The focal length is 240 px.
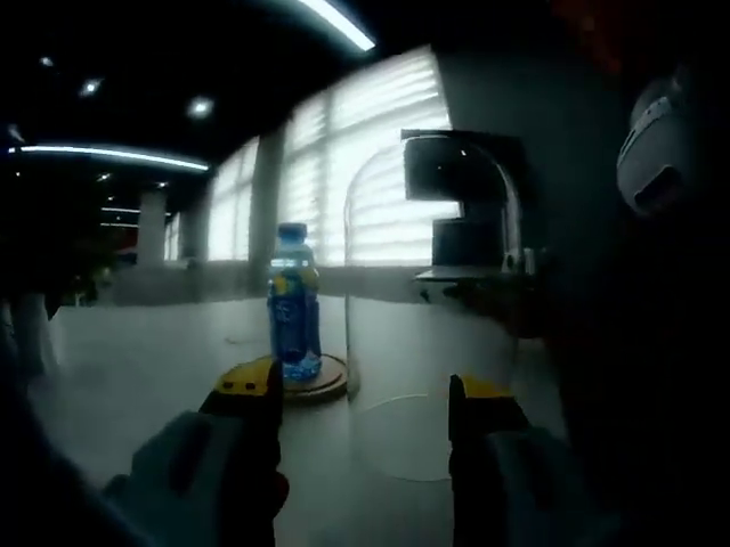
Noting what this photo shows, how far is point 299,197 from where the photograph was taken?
2215mm

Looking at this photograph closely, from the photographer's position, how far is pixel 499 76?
1.113 metres

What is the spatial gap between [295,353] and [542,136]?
5.029 ft

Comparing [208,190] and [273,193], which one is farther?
[208,190]

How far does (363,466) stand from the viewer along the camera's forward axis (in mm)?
150

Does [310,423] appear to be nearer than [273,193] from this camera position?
Yes

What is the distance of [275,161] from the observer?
2490 mm

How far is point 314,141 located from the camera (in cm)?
214.3

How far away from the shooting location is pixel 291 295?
0.285 meters

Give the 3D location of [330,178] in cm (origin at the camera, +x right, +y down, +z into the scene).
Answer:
(-36.1, -75.0, 200.2)

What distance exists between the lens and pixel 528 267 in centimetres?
32.8

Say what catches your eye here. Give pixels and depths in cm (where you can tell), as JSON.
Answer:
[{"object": "blue Mizone bottle", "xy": [293, 302], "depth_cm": 28.5}, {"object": "clear glass dome cover", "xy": [434, 311]}]

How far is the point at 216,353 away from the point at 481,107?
5.863 feet

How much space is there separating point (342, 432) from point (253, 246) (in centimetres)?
279.5

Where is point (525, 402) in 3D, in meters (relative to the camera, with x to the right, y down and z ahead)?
(0.184, 0.167, 0.211)

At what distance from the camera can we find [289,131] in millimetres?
2403

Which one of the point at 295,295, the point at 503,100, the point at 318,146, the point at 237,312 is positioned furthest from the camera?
the point at 318,146

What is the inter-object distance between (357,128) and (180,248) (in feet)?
15.685
